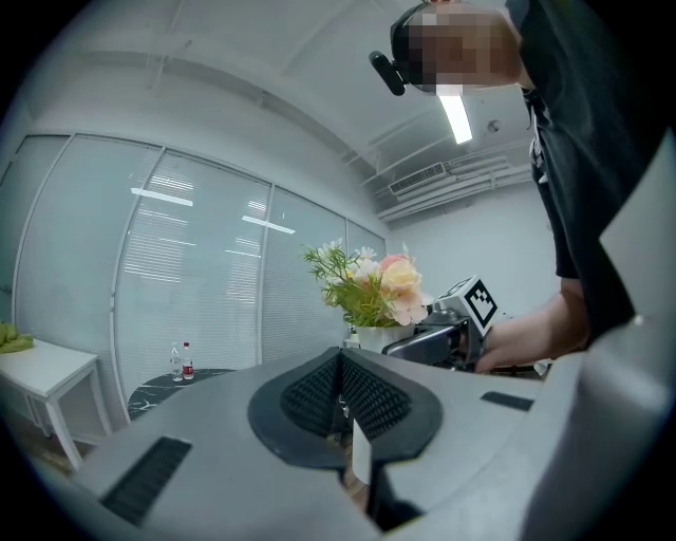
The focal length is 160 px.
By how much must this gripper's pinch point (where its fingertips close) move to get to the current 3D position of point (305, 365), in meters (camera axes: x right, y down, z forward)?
(-0.027, 0.001, -0.028)

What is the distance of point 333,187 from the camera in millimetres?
2111

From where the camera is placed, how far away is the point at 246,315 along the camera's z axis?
118.2cm

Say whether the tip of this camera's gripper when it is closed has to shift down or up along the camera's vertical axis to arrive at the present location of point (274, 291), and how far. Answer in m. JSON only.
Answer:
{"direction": "down", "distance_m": 0.138}

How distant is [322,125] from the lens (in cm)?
168.6

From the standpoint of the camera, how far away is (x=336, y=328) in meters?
1.805

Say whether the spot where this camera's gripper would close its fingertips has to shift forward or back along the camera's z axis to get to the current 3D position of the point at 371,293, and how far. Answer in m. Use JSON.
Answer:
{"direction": "forward", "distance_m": 0.045}

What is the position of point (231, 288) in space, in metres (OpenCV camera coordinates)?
(-0.852, 0.154, 1.130)

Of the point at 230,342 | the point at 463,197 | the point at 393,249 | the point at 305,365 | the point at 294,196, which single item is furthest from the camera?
the point at 393,249

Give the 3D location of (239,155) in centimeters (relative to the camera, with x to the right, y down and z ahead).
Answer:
(-98.3, -113.0, 122.7)

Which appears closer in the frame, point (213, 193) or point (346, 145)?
point (213, 193)

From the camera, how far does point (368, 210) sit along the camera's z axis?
2657mm

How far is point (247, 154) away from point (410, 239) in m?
2.753

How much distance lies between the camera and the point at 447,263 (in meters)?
2.283

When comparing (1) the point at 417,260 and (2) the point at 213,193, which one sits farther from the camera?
(1) the point at 417,260

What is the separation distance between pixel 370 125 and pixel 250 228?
206.6 cm

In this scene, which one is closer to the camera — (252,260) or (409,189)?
(252,260)

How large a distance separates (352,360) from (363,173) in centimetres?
316.1

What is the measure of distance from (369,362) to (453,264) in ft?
9.190

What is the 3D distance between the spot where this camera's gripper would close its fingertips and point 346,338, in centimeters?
196.1

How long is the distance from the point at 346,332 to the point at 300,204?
1626 millimetres

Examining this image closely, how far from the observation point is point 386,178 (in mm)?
2634

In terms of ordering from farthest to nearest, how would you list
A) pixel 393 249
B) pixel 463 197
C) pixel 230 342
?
1. pixel 393 249
2. pixel 463 197
3. pixel 230 342

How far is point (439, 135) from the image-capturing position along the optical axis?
1.687 metres

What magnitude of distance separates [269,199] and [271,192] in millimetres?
81

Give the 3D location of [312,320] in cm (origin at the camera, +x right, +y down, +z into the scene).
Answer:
(-27.4, 52.8, 159.3)

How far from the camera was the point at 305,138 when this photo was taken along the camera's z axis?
1.874 m
